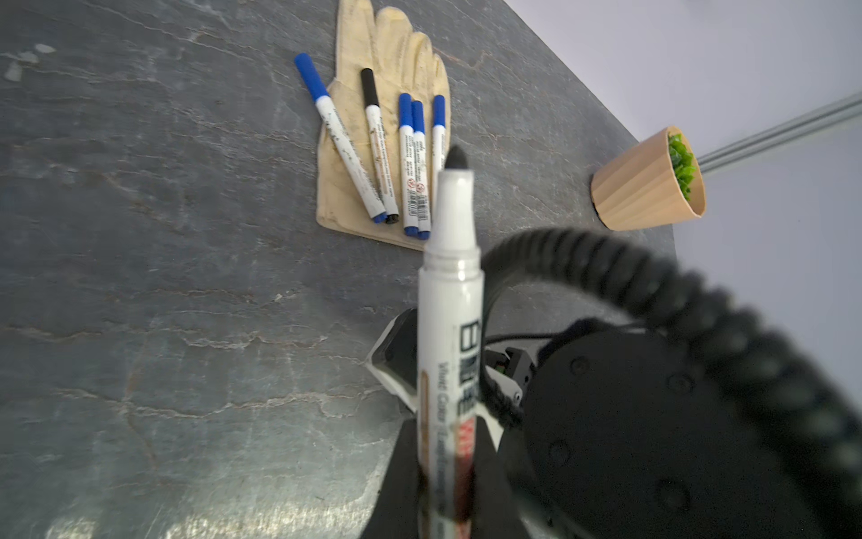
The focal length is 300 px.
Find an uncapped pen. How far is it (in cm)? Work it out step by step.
Position in the image: (448, 327)
Edges: (417, 347), (480, 350)
Span in the image = √((480 − 417)² + (350 − 347)²) = 63 px
Actual span ≈ 1.4 cm
Depth = focal length × actual span / span in the image = 300 × 1.4 / 63 = 6.7 cm
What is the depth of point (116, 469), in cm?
16.6
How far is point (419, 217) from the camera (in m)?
0.291
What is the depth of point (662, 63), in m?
0.560
